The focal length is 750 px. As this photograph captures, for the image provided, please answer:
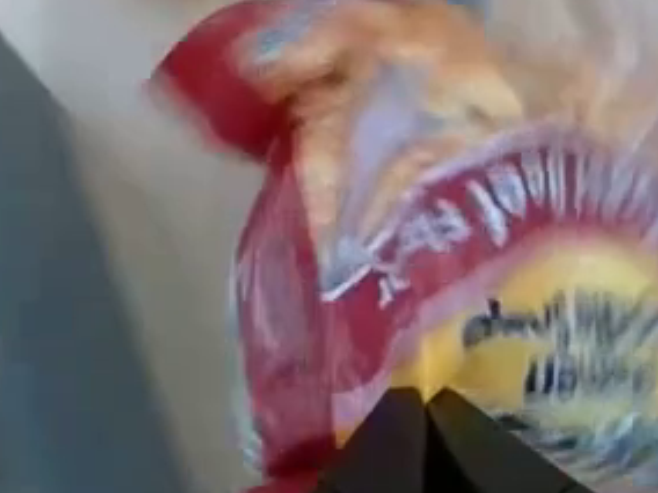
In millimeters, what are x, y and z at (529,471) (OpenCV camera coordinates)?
(20, 23, 75)

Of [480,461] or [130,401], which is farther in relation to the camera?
[130,401]

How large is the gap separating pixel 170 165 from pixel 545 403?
13.9 centimetres

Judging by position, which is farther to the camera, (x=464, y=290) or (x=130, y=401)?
(x=130, y=401)

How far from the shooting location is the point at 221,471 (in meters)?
0.192

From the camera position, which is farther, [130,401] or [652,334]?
[130,401]

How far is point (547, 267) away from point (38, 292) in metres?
0.151

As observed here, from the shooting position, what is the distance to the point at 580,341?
0.116 meters

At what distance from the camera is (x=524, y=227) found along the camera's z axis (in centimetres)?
11.8

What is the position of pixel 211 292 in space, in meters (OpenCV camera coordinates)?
(-0.032, 0.013, 0.205)

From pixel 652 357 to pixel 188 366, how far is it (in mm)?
122

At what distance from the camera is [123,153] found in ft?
0.724

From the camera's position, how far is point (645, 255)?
12.2cm

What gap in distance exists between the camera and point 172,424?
0.198 meters

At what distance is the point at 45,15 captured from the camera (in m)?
0.238

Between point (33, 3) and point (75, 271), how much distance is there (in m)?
0.090

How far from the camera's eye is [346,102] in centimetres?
12.2

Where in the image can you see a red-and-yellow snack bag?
(524, 320)
